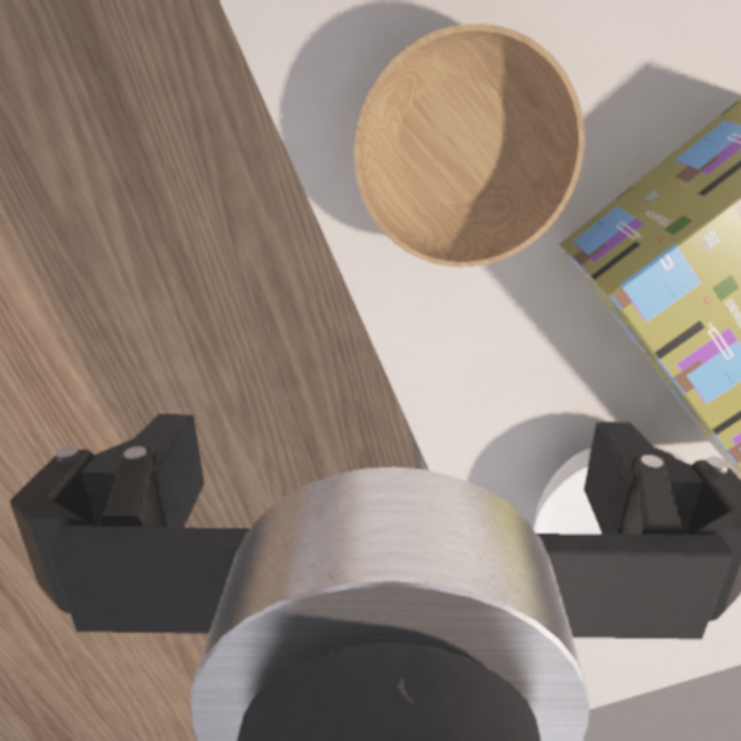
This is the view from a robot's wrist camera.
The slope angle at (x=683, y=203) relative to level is 90°.
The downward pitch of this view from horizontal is 60°.
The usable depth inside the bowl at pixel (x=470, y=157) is 1.1in.
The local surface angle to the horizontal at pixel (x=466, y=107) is 0°.
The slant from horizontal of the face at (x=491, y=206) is 38°.
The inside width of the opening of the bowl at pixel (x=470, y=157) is 3.3in.
